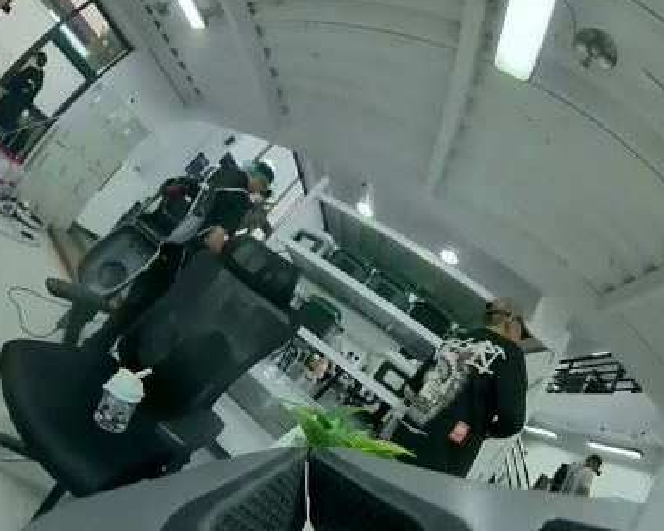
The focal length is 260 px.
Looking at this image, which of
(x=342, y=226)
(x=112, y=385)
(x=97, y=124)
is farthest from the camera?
(x=97, y=124)

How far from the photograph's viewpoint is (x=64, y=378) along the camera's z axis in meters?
0.475

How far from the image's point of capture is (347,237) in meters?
2.260

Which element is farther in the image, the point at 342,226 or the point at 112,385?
the point at 342,226

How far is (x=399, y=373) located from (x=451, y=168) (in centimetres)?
191.6

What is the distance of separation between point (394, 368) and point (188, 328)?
1.230 metres

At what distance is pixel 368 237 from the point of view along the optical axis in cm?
201.8

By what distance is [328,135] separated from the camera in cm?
302.5

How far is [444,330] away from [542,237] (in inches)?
59.44

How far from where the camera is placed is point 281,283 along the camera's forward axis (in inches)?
37.36

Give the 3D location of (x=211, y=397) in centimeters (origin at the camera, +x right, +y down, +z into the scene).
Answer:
(-39.5, 42.4, 72.5)

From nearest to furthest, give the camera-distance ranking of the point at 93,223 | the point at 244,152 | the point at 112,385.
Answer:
1. the point at 112,385
2. the point at 93,223
3. the point at 244,152

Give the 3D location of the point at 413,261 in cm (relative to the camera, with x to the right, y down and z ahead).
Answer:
(57.1, -3.9, 184.3)

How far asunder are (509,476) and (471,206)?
16.259 feet

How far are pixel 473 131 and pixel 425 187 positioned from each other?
0.740 meters

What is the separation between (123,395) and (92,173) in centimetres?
389.7

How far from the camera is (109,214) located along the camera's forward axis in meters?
3.240

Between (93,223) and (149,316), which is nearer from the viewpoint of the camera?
(149,316)

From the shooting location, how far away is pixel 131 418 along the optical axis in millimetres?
560

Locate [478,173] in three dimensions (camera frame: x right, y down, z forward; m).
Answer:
(1.291, -0.848, 2.202)

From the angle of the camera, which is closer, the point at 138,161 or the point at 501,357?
the point at 501,357

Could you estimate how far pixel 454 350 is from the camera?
105.8cm

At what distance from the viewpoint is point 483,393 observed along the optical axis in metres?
0.867
